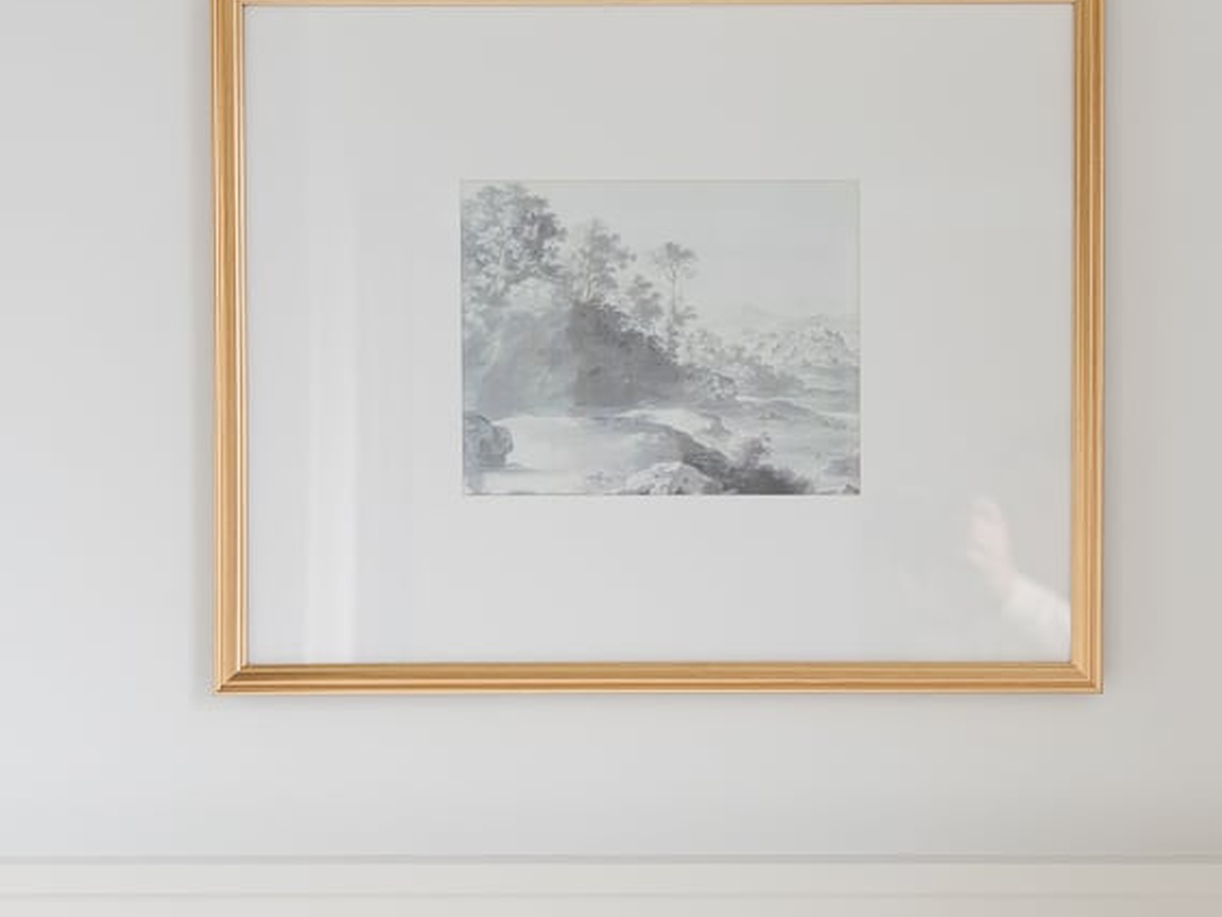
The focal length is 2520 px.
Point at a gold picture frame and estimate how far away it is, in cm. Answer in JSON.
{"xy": [662, 671], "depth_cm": 151.3}
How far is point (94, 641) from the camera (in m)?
1.525
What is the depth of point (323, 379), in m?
1.516
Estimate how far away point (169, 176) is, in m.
1.518
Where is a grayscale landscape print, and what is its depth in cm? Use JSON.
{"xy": [662, 336], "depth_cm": 150.9}
